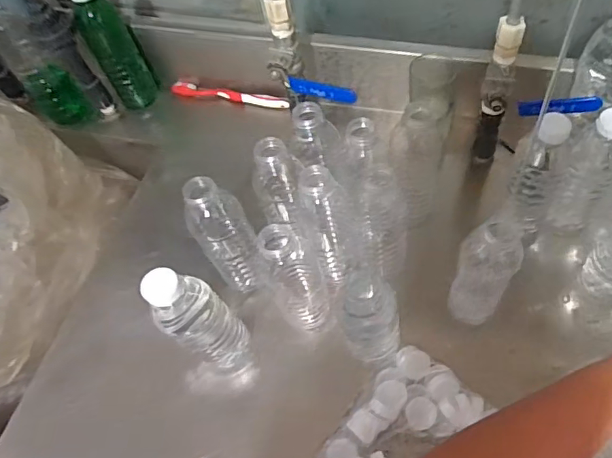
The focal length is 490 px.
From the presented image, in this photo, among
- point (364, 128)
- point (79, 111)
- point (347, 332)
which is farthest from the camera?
point (79, 111)

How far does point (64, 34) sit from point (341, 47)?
0.35 meters

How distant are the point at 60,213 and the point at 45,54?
0.25 meters

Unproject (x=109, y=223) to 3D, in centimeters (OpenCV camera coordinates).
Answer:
(-28.0, -0.3, 77.6)

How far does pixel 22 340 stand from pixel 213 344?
0.869 feet

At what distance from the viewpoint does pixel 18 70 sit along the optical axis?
769 millimetres

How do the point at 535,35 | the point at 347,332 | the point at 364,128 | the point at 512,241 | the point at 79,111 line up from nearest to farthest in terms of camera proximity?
the point at 512,241
the point at 364,128
the point at 347,332
the point at 535,35
the point at 79,111

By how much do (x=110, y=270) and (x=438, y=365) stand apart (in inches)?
17.34

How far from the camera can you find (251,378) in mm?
563

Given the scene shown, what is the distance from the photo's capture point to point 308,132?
20.65 inches

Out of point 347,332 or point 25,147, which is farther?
point 25,147

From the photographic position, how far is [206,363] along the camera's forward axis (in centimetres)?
57.1

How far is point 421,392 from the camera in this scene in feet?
1.60

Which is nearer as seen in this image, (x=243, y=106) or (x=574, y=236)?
(x=574, y=236)

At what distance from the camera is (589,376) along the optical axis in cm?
34.5

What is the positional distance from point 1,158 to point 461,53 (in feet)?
1.90

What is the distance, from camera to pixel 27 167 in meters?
0.65

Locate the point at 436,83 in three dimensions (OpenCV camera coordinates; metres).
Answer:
(0.172, -0.188, 0.640)

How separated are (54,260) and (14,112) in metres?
0.18

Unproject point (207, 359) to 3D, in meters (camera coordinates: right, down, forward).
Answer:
(-0.106, 0.147, 0.561)

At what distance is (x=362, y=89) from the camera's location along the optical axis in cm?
72.1

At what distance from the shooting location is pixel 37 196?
0.65 meters
